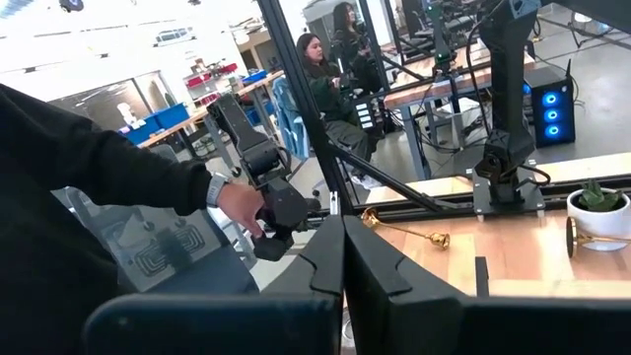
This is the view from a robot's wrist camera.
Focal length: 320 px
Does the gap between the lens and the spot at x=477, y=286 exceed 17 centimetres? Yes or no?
yes

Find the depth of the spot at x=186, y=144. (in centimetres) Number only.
387.4

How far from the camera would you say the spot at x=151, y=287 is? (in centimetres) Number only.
150.0

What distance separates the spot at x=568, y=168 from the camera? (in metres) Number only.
0.715

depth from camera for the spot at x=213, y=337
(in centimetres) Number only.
3.4

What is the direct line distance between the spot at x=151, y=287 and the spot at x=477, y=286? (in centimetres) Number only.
156.2

